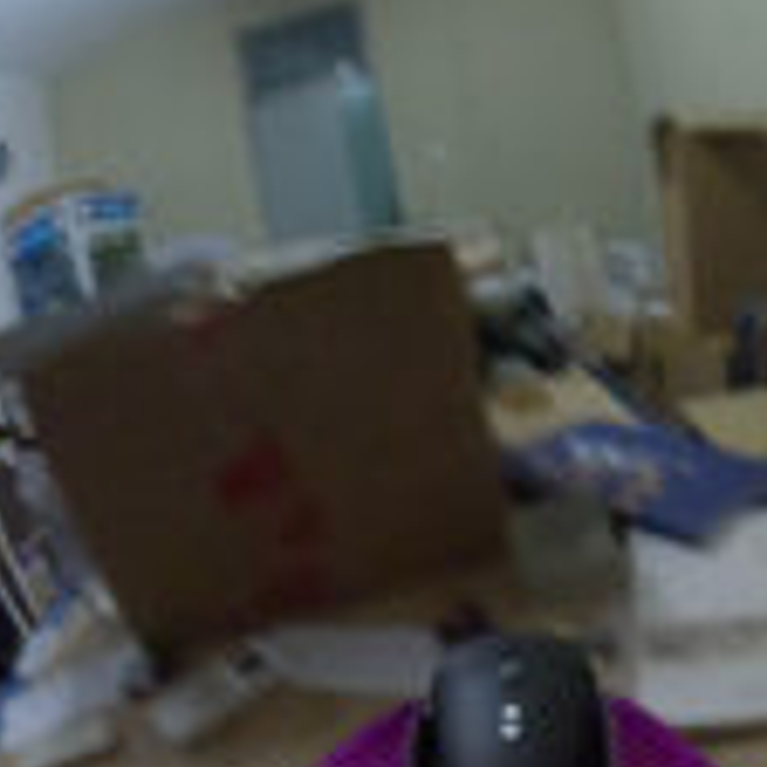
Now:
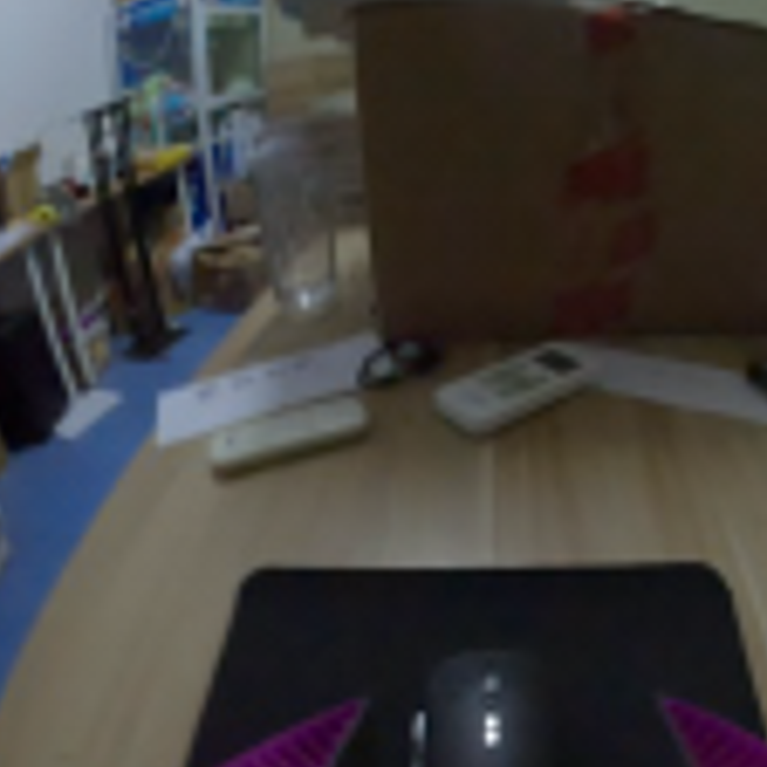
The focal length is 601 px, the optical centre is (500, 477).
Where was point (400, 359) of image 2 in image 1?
[149, 670]
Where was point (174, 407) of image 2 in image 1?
[15, 714]
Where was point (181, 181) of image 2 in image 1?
hidden
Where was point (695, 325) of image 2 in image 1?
[404, 579]
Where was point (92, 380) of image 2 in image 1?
[41, 618]
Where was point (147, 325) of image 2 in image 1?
hidden
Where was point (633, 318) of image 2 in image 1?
[337, 591]
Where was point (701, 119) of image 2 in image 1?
[324, 387]
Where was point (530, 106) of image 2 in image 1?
[165, 434]
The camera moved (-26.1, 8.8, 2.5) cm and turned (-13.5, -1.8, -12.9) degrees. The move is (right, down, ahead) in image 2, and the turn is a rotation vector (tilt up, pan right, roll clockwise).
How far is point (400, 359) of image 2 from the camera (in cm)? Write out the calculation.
Same point in image 1: (149, 670)
Lens distortion: too large to triangulate
Depth by eye ≈ 48.8 cm
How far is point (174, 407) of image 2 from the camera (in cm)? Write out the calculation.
Same point in image 1: (15, 714)
Lens distortion: too large to triangulate
Depth by eye ≈ 46.3 cm
